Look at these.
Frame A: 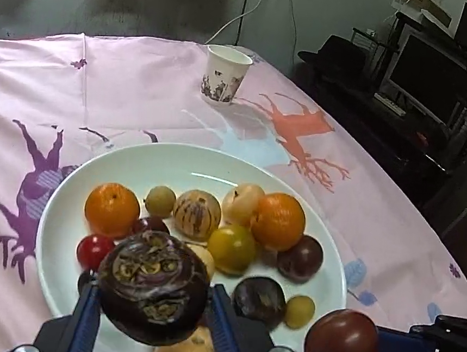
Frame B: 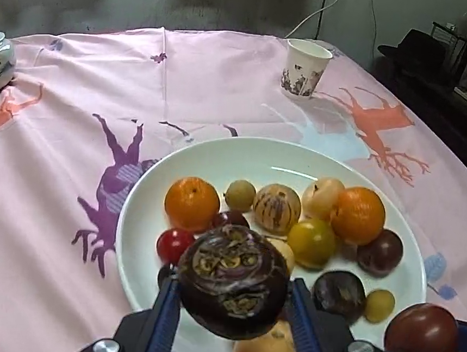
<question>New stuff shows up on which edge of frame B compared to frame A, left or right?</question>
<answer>Left.</answer>
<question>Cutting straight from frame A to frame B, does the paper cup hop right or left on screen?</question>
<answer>Right.</answer>
